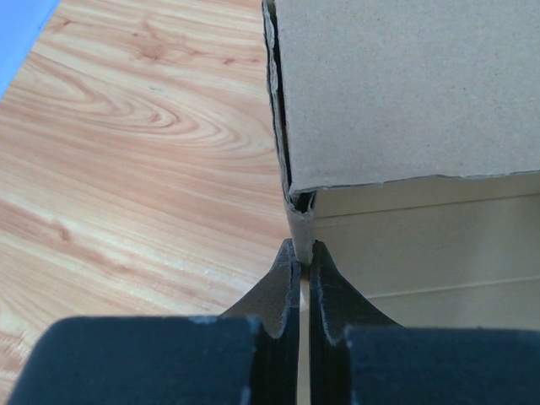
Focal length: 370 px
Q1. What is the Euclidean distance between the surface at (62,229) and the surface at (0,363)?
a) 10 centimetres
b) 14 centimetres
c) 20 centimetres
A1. a

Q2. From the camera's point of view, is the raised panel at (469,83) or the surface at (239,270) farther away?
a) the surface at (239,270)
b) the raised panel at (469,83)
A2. a

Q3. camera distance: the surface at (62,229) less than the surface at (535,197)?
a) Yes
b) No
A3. b

